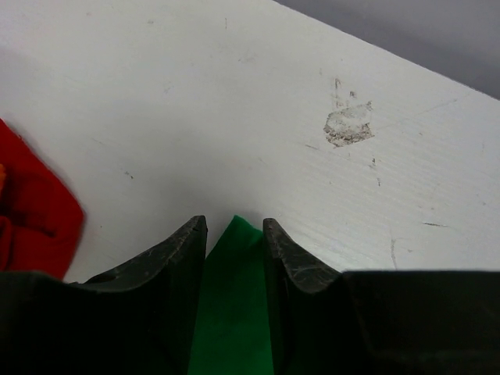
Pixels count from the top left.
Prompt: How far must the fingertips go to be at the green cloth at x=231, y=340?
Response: Roughly 0.059 m.

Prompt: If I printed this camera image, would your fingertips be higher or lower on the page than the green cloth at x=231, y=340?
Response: Higher.

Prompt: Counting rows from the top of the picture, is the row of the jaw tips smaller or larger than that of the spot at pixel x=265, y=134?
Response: Larger.

